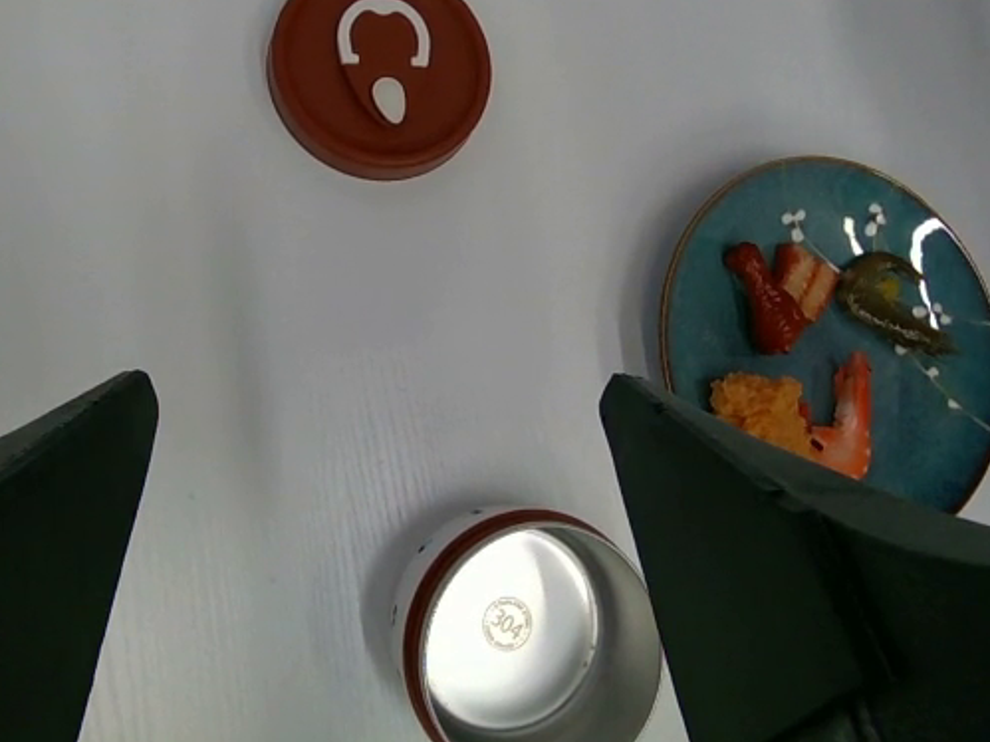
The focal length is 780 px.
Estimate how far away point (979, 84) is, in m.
0.496
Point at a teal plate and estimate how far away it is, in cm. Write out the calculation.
Pixel: (935, 405)
Endpoints: (809, 405), (908, 191)
Span in pixels = sqrt((908 - 809)^2 + (405 - 191)^2) = 236 px
Real span: about 13.5 cm
Distance = focal length * real span / span in pixels = 780 * 13.5 / 236 = 44.6 cm
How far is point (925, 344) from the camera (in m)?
0.433
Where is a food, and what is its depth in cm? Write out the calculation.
Pixel: (776, 318)
Endpoints: (728, 253), (791, 347)
Span in pixels = sqrt((791 - 728)^2 + (347 - 253)^2) = 113 px
Real span: about 5.9 cm
Distance = focal length * real span / span in pixels = 780 * 5.9 / 113 = 40.7 cm
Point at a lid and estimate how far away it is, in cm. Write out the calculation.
Pixel: (379, 68)
Endpoints: (278, 19), (479, 119)
Span in pixels = sqrt((479 - 278)^2 + (119 - 19)^2) = 225 px
Real span: about 11.2 cm
Distance = focal length * real span / span in pixels = 780 * 11.2 / 225 = 38.8 cm
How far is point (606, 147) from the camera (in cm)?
42.8
